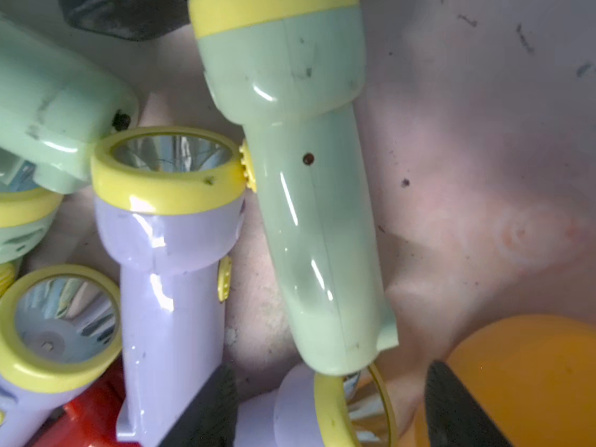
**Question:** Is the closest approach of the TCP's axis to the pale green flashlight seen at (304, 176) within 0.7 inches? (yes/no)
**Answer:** No

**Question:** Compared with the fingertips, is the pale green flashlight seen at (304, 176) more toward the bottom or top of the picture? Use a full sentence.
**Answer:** The pale green flashlight seen at (304, 176) is closer to the top edge than the fingertips.

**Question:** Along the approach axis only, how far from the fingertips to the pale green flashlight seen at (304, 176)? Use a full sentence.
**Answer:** Looking down the gripper's axis, the fingertips are behind the pale green flashlight seen at (304, 176) by 0.024 metres.

